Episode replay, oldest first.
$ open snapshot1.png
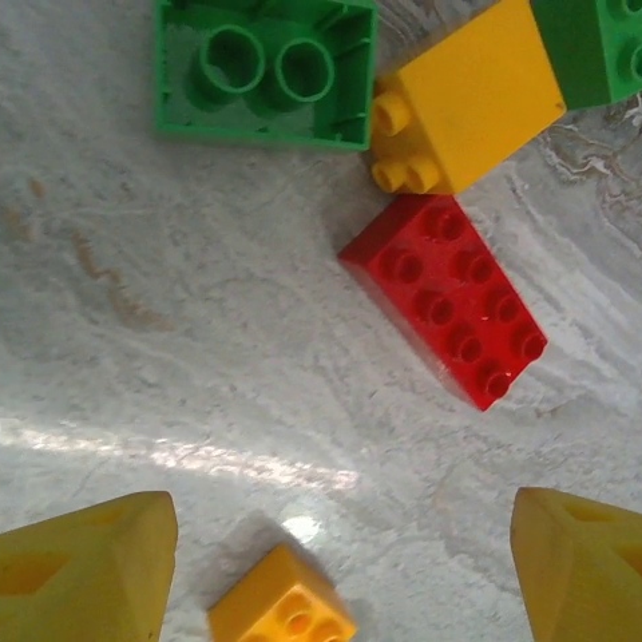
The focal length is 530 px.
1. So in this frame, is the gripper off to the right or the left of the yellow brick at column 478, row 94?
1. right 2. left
2
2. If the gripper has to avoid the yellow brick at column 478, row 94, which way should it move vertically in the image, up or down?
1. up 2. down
2
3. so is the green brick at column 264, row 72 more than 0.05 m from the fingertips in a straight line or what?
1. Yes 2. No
1
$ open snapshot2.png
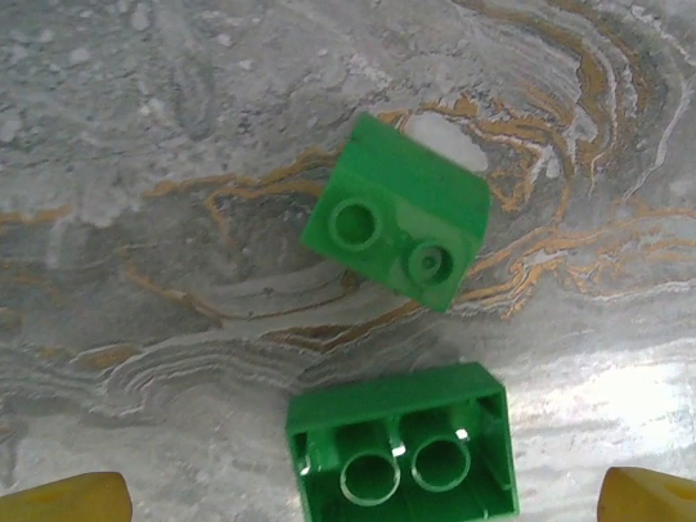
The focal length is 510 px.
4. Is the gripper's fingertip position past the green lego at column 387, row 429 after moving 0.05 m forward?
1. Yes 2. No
1
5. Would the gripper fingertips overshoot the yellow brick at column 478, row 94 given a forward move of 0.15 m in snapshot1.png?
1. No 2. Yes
2
